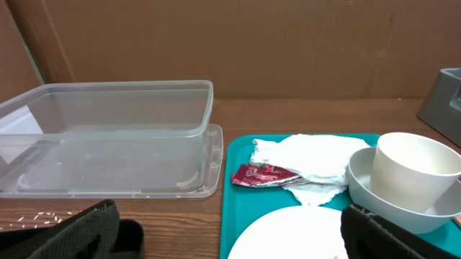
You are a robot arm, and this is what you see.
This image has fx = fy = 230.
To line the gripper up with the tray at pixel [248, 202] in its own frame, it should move 2 cm to the right and 15 cm down.
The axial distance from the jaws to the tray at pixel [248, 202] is 16 cm.
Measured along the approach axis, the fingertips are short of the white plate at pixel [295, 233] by 11 cm.
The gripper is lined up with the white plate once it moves 7 cm to the right and 14 cm down.
